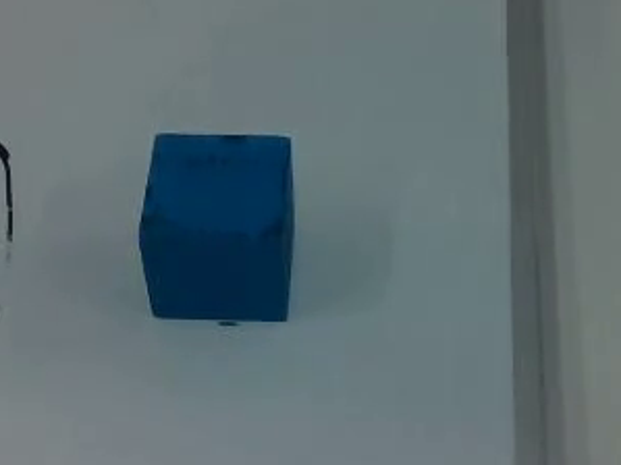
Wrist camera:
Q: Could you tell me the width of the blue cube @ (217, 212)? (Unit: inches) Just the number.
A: 2.1
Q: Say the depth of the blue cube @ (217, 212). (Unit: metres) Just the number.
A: 0.429
